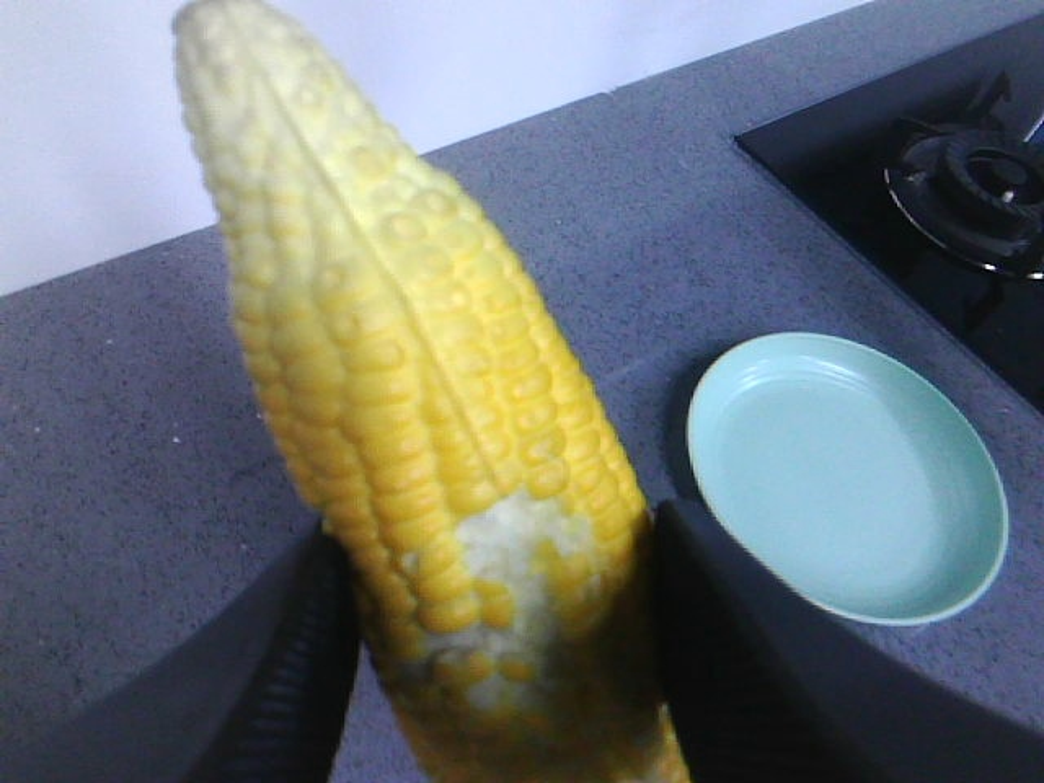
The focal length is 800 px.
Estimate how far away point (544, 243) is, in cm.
59.2
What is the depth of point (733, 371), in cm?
53.0
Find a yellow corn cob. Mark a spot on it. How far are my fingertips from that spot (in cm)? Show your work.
Where the fingertips would meet: at (505, 555), depth ≈ 12.0 cm
Yellow corn cob: at (436, 420), depth ≈ 9.2 cm
Ahead = object depth − fingertip depth = 9.2 − 12.0 = -2.8 cm
Right of the fingertips ≈ -0.8 cm
Down from the fingertips ≈ -2.3 cm
Total distance = √(ahead² + right² + down²) = √((-2.8)² + (-0.8)² + (-2.3)²) = 3.7 cm
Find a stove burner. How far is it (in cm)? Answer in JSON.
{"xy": [966, 186], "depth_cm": 62.6}
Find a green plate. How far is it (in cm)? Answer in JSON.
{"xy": [839, 465], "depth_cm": 50.3}
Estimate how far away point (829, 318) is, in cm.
59.5
